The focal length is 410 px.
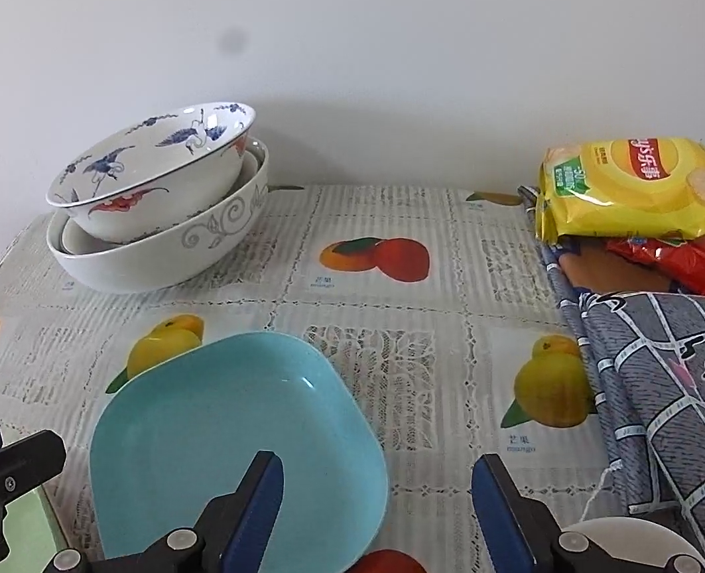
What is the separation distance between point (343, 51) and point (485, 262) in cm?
23.0

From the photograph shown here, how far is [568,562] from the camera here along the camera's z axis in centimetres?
5.5

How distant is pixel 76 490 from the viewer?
179 millimetres

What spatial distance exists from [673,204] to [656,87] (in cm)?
18.0

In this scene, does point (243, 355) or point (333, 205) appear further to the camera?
point (333, 205)

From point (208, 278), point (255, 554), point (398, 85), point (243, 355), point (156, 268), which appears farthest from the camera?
point (398, 85)

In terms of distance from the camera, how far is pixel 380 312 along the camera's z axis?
0.881ft

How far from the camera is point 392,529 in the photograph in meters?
0.17

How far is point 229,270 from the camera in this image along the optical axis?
31.3cm

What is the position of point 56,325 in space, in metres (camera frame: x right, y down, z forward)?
(-0.252, 0.020, 0.281)

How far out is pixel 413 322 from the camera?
26.0cm

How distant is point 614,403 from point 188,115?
16.21 inches

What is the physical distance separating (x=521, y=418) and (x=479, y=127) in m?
0.28

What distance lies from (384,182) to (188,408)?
293 mm

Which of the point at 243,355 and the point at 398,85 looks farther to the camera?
the point at 398,85

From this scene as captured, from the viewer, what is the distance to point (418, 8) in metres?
0.30

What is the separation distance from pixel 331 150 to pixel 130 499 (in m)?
0.34

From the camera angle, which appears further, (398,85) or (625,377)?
(398,85)

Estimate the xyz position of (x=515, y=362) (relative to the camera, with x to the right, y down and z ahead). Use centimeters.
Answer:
(10.0, 4.4, 23.2)

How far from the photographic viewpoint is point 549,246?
12.38 inches

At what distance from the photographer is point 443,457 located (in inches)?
7.57

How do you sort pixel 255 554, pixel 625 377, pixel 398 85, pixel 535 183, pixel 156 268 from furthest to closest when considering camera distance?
pixel 535 183 > pixel 398 85 > pixel 156 268 > pixel 625 377 > pixel 255 554

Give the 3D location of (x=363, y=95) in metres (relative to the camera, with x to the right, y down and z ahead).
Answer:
(0.007, -0.183, 0.359)
